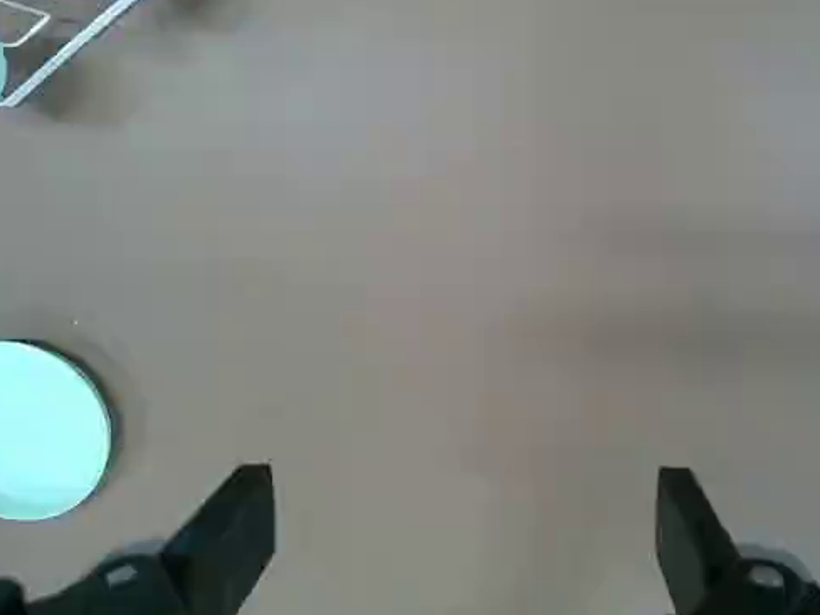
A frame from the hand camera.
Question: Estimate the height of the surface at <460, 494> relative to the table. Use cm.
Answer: Roughly 0.0 cm.

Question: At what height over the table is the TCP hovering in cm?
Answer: Roughly 46.4 cm.

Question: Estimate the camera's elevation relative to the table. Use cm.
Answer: Roughly 60.9 cm.

